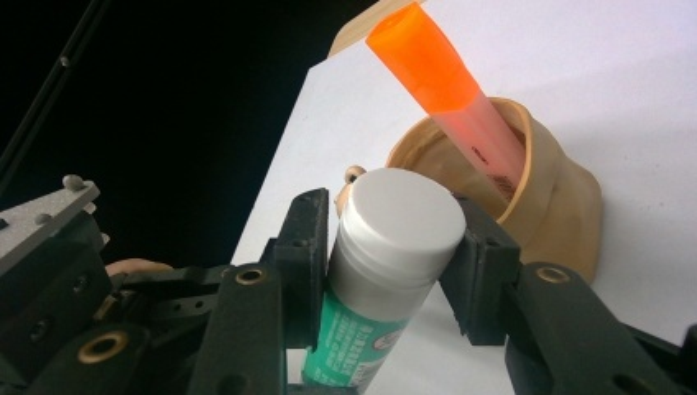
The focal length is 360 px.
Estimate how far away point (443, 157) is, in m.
0.18
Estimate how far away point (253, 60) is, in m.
1.19
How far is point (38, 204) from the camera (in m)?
0.12
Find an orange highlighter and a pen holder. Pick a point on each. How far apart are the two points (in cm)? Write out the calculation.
Orange highlighter: at (408, 41), depth: about 11.9 cm
Pen holder: at (549, 218), depth: about 12.7 cm
Gap across the image: about 7.9 cm
Depth gap = 12.7 - 11.9 = 0.8 cm
Total distance = sqrt(gap across the image^2 + depth gap^2) = sqrt(7.9^2 + 0.8^2) = 7.9 cm
